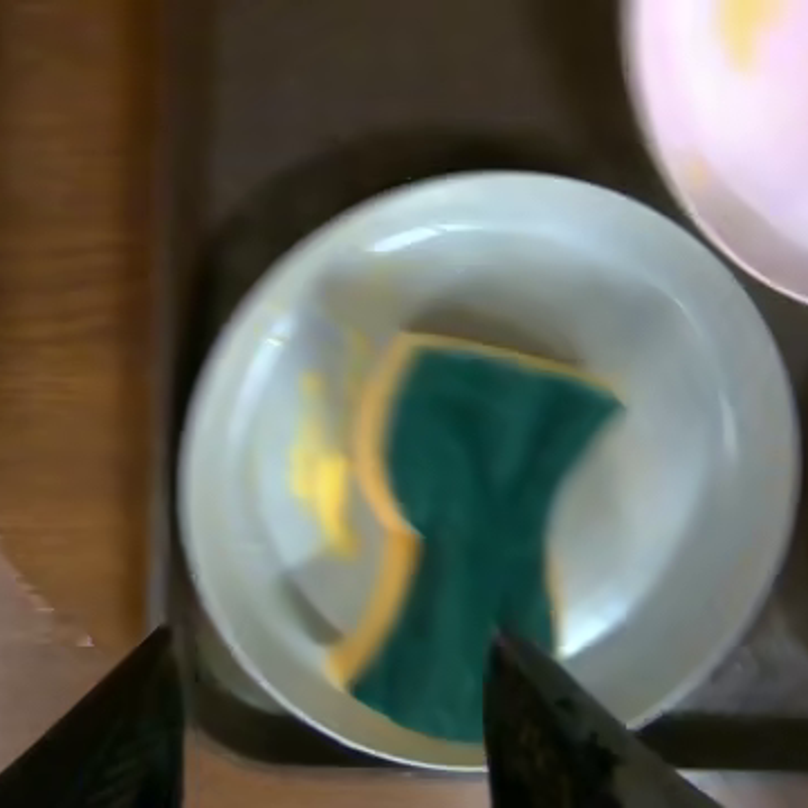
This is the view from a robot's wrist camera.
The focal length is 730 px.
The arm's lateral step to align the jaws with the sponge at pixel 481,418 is 3.9 cm right.
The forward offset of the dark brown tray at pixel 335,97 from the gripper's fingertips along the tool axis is 16.7 cm.
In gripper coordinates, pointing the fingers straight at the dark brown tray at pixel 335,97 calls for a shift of 0.1 cm left and 5.9 cm up.
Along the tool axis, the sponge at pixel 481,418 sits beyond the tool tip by 10.8 cm.
